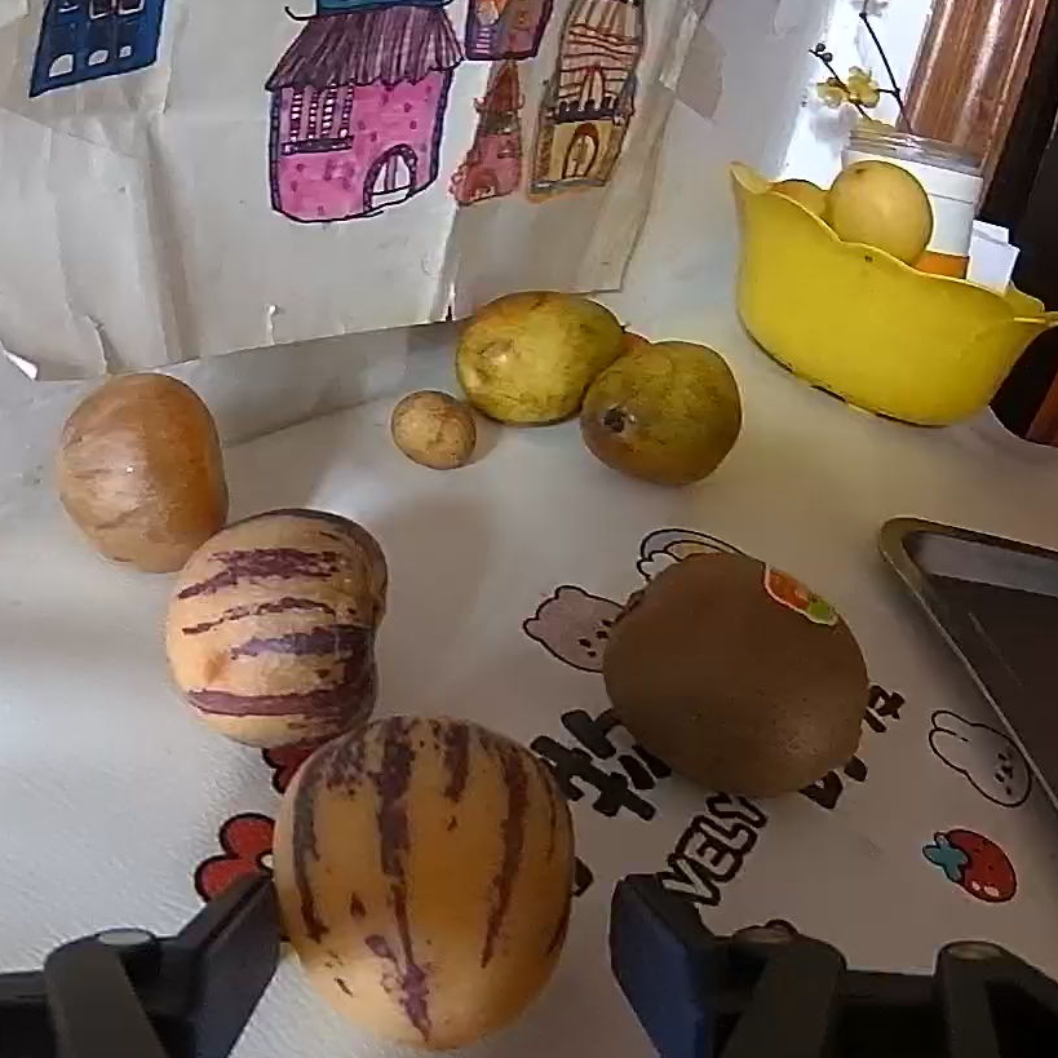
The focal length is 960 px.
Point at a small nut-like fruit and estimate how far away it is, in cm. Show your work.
Position in the image: (432, 428)
Opposite edges: (390, 430), (476, 430)
Size in the image = 476 - 390 = 86 px
Real size ≈ 2.9 cm
Distance = focal length × real size / size in the image = 960 × 2.9 / 86 = 32.4 cm
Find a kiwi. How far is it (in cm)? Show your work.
Position in the image: (740, 684)
Opposite edges: (671, 767), (809, 596)
Size in the image = √((809 - 671)² + (767 - 596)²) = 220 px
Real size ≈ 5.0 cm
Distance = focal length × real size / size in the image = 960 × 5.0 / 220 = 21.8 cm
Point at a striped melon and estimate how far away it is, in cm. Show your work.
Position in the image: (280, 602)
Opposite edges: (261, 747), (286, 512)
Size in the image = √((286 - 261)² + (747 - 512)²) = 236 px
Real size ≈ 4.7 cm
Distance = focal length × real size / size in the image = 960 × 4.7 / 236 = 19.1 cm
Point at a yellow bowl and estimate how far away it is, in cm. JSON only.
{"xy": [912, 346], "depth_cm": 43.8}
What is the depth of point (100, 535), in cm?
22.4
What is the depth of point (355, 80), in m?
0.252
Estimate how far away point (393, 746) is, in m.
0.134
